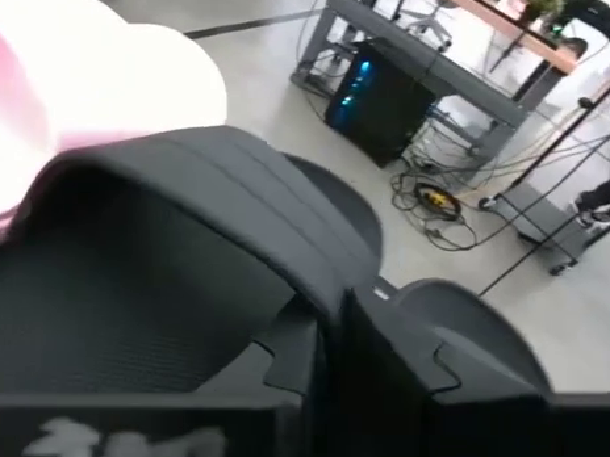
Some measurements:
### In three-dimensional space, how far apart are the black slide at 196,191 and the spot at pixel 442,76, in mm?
2282 mm

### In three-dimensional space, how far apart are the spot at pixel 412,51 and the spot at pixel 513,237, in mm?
1131 mm

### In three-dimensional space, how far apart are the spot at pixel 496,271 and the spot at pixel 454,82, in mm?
960 mm

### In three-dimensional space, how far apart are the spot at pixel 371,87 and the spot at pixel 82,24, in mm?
2167 mm

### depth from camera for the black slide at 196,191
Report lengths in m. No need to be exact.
0.10 m

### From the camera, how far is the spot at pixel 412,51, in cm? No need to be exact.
214 cm

